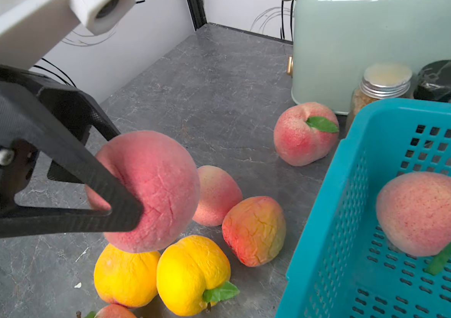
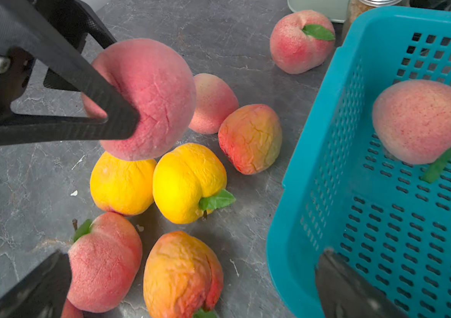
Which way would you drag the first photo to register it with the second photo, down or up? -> Up
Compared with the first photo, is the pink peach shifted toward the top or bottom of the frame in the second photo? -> Top
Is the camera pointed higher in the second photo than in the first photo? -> No
